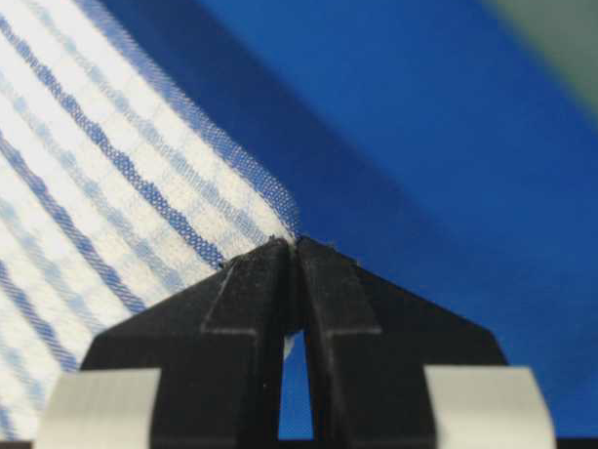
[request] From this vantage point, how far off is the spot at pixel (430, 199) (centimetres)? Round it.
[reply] 22 centimetres
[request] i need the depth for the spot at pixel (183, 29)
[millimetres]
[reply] 240 millimetres
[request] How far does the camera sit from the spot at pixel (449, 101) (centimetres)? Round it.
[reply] 23 centimetres
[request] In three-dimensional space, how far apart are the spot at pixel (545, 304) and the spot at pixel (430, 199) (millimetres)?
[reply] 52 millimetres
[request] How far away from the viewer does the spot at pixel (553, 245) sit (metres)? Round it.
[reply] 0.22 metres
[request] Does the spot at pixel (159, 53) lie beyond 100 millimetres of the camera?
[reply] yes
